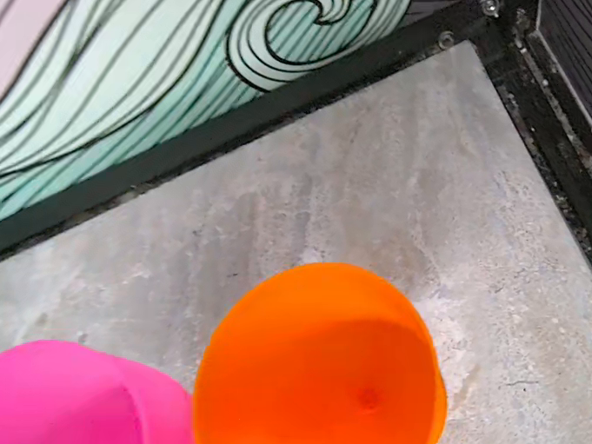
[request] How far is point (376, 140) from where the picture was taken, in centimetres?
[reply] 40.5 centimetres, roughly.
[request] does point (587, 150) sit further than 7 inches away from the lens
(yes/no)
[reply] yes
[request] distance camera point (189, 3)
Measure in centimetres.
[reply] I'd estimate 37.3 centimetres.
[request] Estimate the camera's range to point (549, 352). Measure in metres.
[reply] Looks like 0.331 metres.
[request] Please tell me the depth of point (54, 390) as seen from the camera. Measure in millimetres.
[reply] I'd say 245 millimetres.
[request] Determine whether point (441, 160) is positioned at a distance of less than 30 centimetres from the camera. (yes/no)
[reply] no
